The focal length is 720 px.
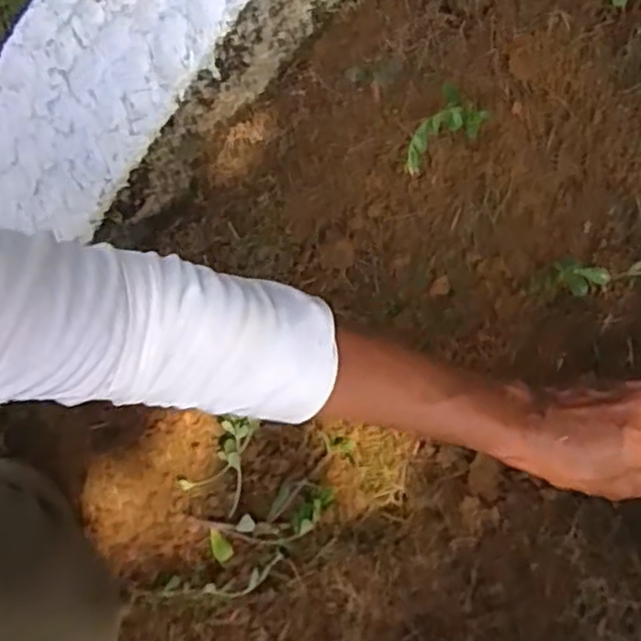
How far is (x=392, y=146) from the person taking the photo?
23.30 inches

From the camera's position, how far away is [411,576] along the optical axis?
605 millimetres

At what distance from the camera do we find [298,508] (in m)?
0.664

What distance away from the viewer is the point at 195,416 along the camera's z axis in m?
0.687

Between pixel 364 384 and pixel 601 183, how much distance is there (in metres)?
0.267

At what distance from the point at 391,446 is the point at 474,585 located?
11.8cm

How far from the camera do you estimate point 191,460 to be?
680 mm

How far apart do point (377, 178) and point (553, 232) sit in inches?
5.91

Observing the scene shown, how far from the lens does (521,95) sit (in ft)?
1.770

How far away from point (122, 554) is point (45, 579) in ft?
1.231

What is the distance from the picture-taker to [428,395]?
16.46 inches

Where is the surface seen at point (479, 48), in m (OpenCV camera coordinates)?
(0.129, -0.220, 0.543)

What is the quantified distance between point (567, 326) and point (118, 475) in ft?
1.341

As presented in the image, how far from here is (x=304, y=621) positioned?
0.634 m

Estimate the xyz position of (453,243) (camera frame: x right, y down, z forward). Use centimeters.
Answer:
(11.2, -6.7, 59.3)

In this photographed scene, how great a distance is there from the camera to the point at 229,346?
368 mm

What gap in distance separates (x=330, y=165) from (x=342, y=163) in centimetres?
1.1

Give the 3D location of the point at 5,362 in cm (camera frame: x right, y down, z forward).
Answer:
(-11.5, 1.2, 28.5)
